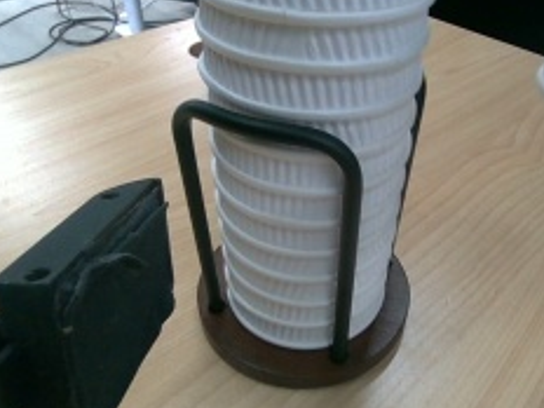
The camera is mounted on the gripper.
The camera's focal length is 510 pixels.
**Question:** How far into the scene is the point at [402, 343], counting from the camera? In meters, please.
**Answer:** approx. 0.246 m

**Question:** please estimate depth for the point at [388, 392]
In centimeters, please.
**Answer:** approx. 22.6 cm

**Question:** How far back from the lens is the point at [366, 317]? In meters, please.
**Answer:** approx. 0.233 m

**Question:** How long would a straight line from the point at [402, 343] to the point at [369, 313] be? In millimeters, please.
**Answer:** approx. 28 mm

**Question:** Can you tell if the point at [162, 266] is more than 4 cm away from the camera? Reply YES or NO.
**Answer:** YES

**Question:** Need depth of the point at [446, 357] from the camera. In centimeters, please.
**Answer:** approx. 23.8 cm

